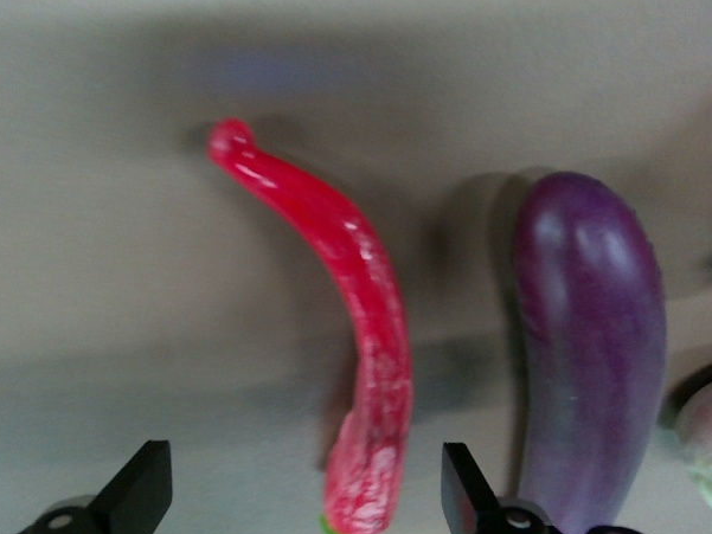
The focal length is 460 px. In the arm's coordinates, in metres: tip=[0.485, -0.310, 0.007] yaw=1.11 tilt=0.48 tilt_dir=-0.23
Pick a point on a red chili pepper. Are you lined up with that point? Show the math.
Red chili pepper: at (383, 345)
Going straight down, the gripper lands at: (303, 406)
Gap right in the picture ≈ 0.027 m
Gap up in the picture ≈ 0.039 m
Picture right, in the arm's axes = (cos(yaw), sin(yaw)) = (cos(1.11), sin(1.11)) = (0.445, 0.896)
Picture up, in the arm's axes = (-sin(yaw), cos(yaw)) = (-0.896, 0.445)
Move = gap right · picture right + gap up · picture up = 0.027 · (0.445, 0.896) + 0.039 · (-0.896, 0.445) = (-0.023, 0.042) m
Goal = tip + move = (0.485, -0.310) + (-0.023, 0.042) = (0.462, -0.268) m
Distance to move = √((-0.023)² + 0.042²) = 0.048 m
Lined up (within 0.02 m)? 0.048 ≥ 0.02, so no
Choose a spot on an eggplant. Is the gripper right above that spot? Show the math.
Eggplant: at (595, 356)
Going straight down, the gripper lands at: (303, 406)
Gap right in the picture ≈ 0.098 m
Gap up in the picture ≈ 0.035 m
Picture right, in the arm's axes = (cos(yaw), sin(yaw)) = (cos(1.11), sin(1.11)) = (0.445, 0.896)
Picture up, in the arm's axes = (-sin(yaw), cos(yaw)) = (-0.896, 0.445)
Move = gap right · picture right + gap up · picture up = 0.098 · (0.445, 0.896) + 0.035 · (-0.896, 0.445) = (0.012, 0.103) m
Goal = tip + move = (0.485, -0.310) + (0.012, 0.103) = (0.497, -0.207) m
Distance to move = √(0.012² + 0.103²) = 0.104 m
Lined up (within 0.02 m)? 0.104 ≥ 0.02, so no
